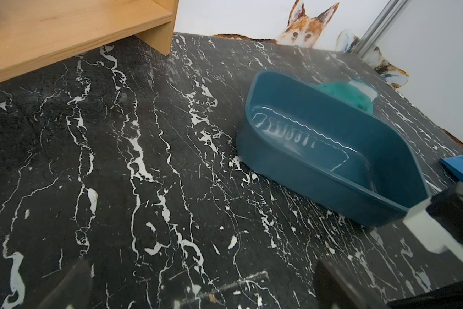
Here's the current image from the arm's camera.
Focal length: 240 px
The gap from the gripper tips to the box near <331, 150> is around 0.36 m.
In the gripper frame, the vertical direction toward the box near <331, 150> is down.
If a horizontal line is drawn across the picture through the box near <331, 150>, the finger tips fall below it.
